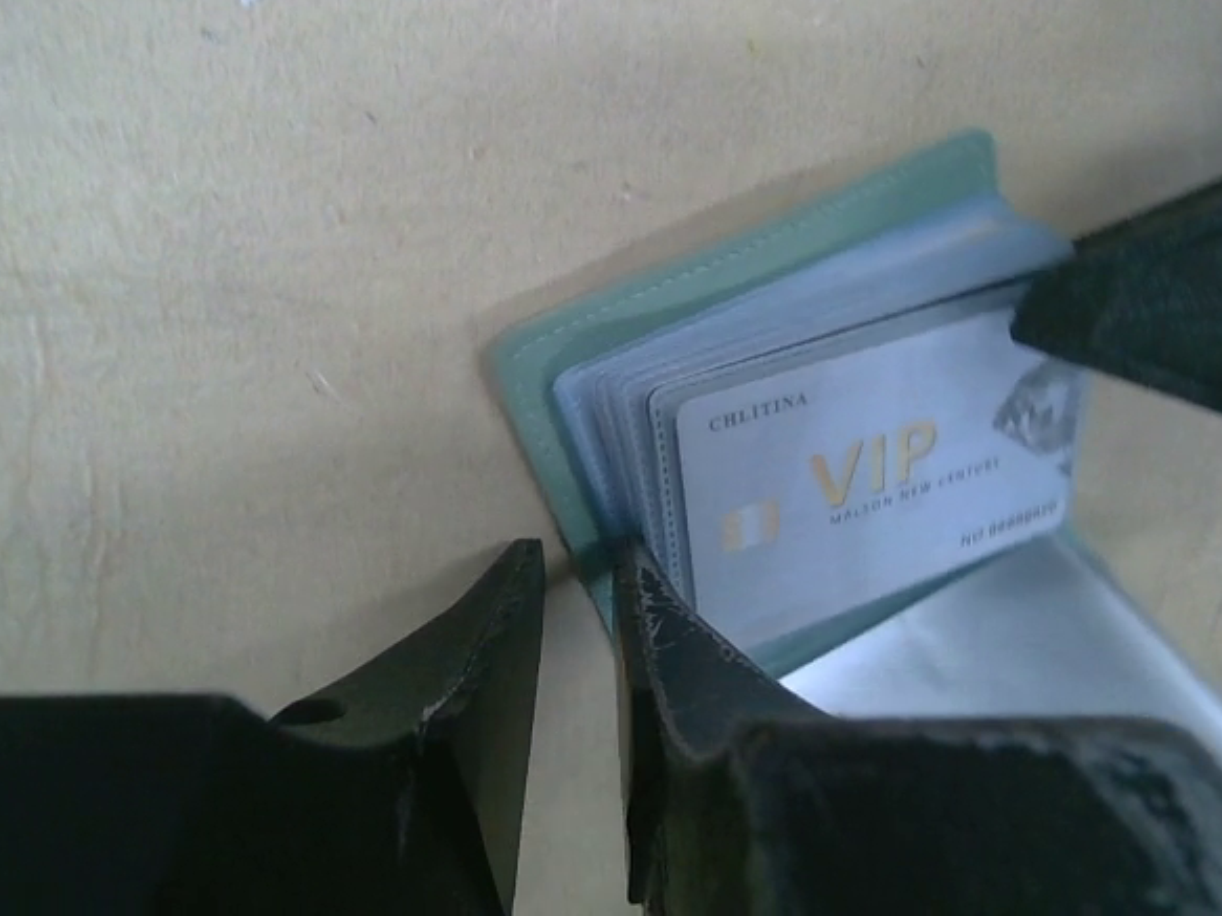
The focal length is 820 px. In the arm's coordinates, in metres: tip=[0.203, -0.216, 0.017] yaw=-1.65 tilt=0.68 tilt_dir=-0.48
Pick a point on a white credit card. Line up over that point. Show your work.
White credit card: at (860, 474)
Spot straight below the gripper: (572, 549)
Gap right in the picture: about 0.051 m
Gap up in the picture: about 0.015 m
Picture right, in the arm's axes = (cos(yaw), sin(yaw)) = (cos(-1.65), sin(-1.65)) = (-0.079, -0.997)
Picture up, in the arm's axes = (-sin(yaw), cos(yaw)) = (0.997, -0.079)
Move = gap right * picture right + gap up * picture up = 0.051 * (-0.079, -0.997) + 0.015 * (0.997, -0.079) = (0.011, -0.052) m
New position = tip + move = (0.203, -0.216) + (0.011, -0.052) = (0.214, -0.268) m
Distance to move = sqrt(0.011^2 + (-0.052)^2) = 0.053 m
Already lined up (within 0.02 m)? 0.053 >= 0.02, so no
